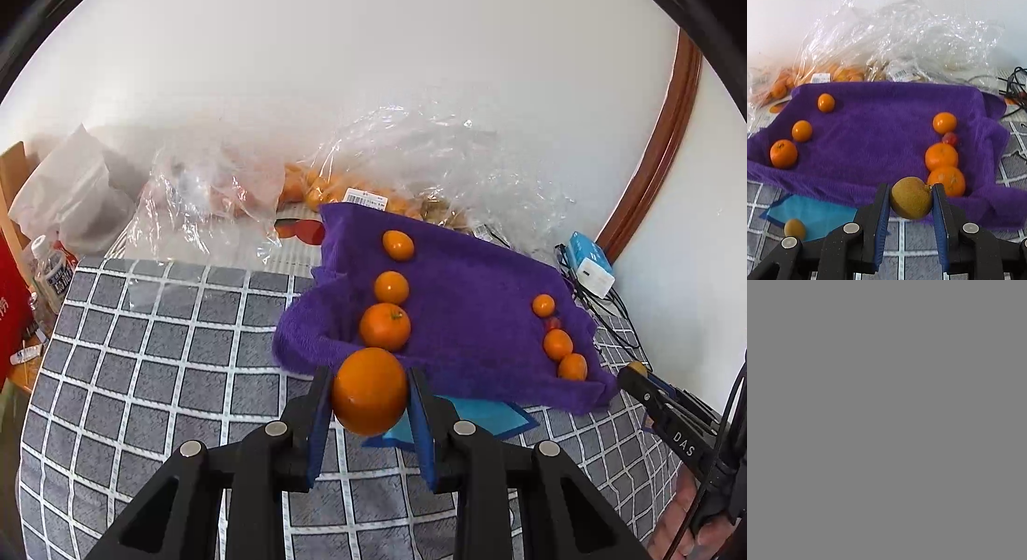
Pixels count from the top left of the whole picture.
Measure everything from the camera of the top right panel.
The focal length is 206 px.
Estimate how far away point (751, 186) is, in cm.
23.7
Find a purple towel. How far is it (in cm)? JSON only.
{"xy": [880, 137], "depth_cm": 29.3}
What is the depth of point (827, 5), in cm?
37.4
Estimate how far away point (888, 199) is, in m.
0.109
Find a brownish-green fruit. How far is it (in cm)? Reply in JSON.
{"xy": [912, 202], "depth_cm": 10.4}
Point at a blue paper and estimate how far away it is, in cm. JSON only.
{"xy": [814, 212], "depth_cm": 21.7}
